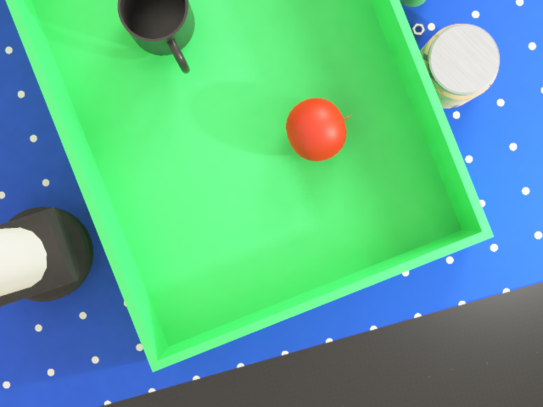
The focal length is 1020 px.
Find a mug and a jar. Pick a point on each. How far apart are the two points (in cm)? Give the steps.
Mug: pixel (159, 25), depth: about 122.4 cm
Jar: pixel (461, 63), depth: about 111.0 cm
Offset across the image: about 34.8 cm
Depth offset = 122.4 - 111.0 = 11.4 cm
Total distance = sqrt(offset across the image^2 + depth offset^2) = sqrt(34.8^2 + 11.4^2) = 36.6 cm
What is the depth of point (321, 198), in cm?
122.6
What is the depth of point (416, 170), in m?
1.23
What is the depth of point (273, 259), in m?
1.23
